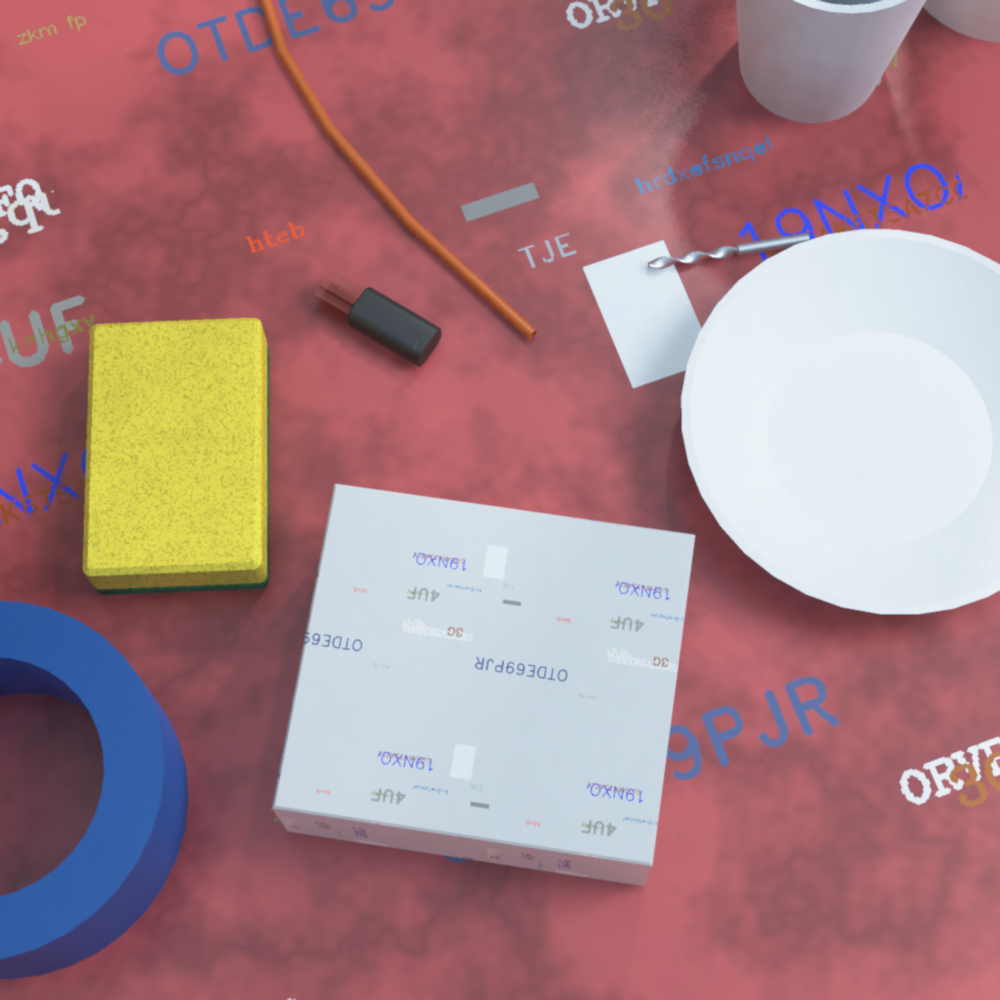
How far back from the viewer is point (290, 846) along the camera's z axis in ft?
2.184

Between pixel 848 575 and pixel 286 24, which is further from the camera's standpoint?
pixel 286 24

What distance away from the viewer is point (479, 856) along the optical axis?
0.654 metres

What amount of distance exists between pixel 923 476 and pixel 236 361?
240 millimetres

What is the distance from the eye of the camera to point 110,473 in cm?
68.2

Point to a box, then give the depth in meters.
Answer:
(487, 684), 0.638 meters

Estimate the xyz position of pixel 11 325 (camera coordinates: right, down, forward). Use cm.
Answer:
(-17.6, -6.3, 72.9)

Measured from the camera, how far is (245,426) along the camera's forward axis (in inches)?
27.06

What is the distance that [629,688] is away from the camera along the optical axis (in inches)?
25.09

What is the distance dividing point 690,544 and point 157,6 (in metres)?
0.303

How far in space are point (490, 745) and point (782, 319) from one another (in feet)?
0.627

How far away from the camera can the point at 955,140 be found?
2.454 feet

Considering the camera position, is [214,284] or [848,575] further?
[214,284]

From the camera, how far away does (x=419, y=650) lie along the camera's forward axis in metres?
0.642

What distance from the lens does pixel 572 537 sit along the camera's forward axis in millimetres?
654

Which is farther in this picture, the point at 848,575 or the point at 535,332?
the point at 535,332

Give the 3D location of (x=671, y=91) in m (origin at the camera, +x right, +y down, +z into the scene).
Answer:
(0.064, -0.152, 0.756)

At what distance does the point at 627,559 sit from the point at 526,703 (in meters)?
0.057
